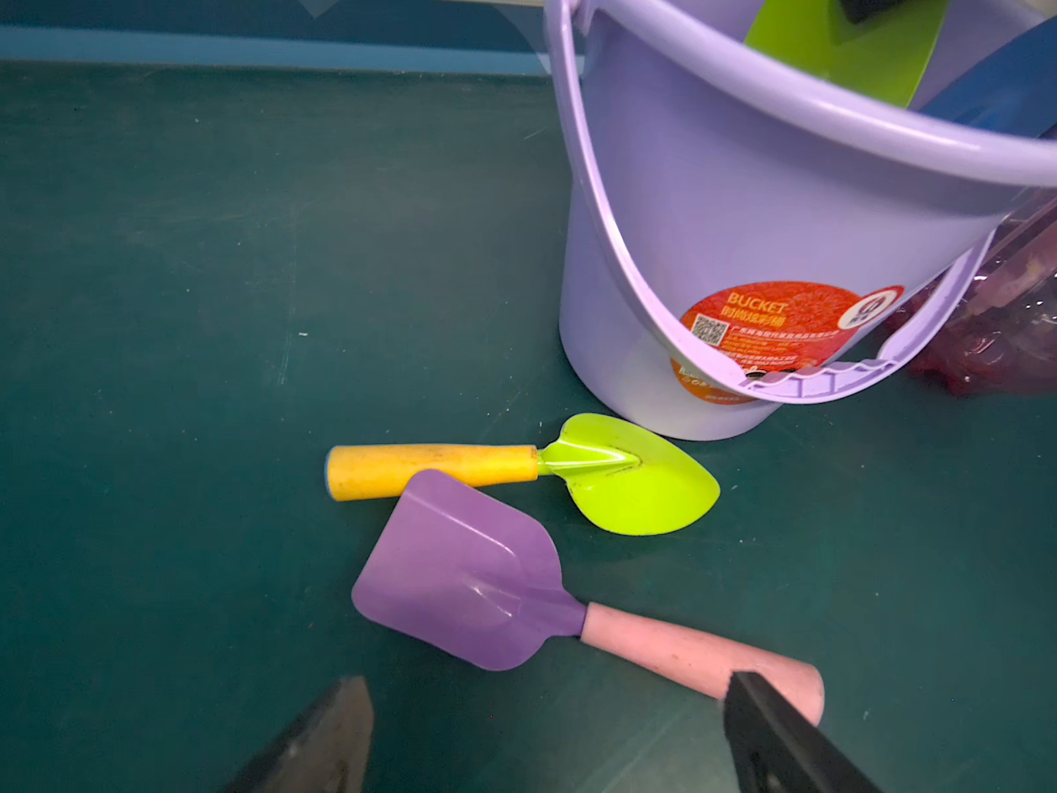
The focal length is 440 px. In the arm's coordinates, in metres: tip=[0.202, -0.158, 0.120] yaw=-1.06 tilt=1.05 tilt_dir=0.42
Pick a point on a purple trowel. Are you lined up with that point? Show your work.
Purple trowel: pixel (465, 569)
Spot straight below the gripper: (505, 707)
Gap right in the image ~ -0.022 m
Gap up in the image ~ 0.051 m
Image right, in the arm's axes = (cos(yaw), sin(yaw)) = (cos(-1.06), sin(-1.06)) = (0.489, -0.872)
Image up, in the arm's axes = (-sin(yaw), cos(yaw)) = (0.872, 0.489)
Move = gap right * image right + gap up * image up = -0.022 * (0.489, -0.872) + 0.051 * (0.872, 0.489) = (0.034, 0.044) m
New position = tip + move = (0.202, -0.158) + (0.034, 0.044) = (0.236, -0.114) m
Length of the move = sqrt(0.034**2 + 0.044**2) = 0.056 m
Lined up (within 0.02 m)? 0.056 >= 0.02, so no
